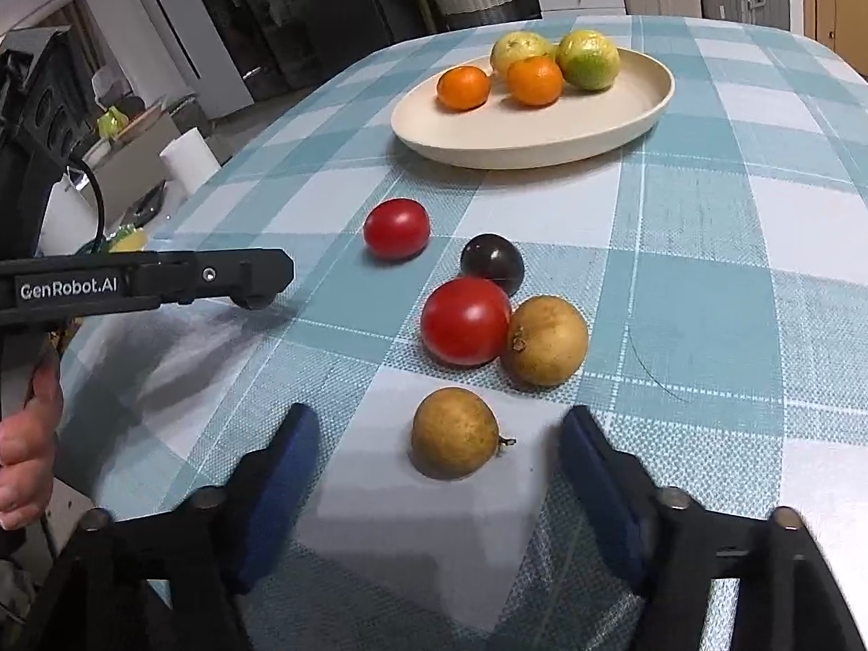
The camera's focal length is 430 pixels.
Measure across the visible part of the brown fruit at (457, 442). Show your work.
True size: about 2.6 cm
Opposite edges: (422, 400), (478, 468)
Size in pixels = sqrt((478 - 422)^2 + (468 - 400)^2) = 88 px
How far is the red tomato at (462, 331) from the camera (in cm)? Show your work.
True size: about 3.2 cm
Opposite edges: (456, 368), (472, 276)
Size in pixels = sqrt((472 - 456)^2 + (368 - 276)^2) = 93 px
Depth = focal length * true size / size in pixels = 430 * 3.2 / 93 = 14.8 cm
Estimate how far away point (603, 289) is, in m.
0.16
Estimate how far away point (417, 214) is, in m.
0.20
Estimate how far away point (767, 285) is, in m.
0.13
